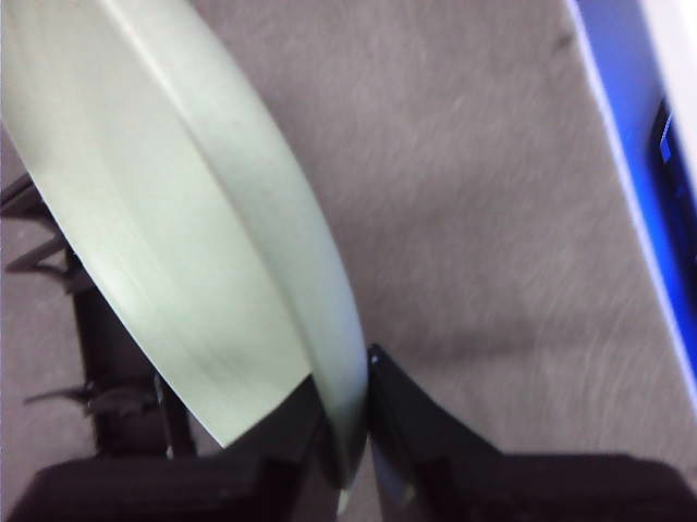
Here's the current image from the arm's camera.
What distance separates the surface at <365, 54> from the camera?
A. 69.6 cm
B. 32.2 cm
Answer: B
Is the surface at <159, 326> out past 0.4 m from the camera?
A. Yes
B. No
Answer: B
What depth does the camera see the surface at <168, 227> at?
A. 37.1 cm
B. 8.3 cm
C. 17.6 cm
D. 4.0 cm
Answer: C
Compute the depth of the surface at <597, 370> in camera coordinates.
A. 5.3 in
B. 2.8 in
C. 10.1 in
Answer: C
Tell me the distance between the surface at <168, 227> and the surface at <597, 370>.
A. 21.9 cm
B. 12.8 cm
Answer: A
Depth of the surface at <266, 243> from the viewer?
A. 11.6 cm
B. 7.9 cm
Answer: B
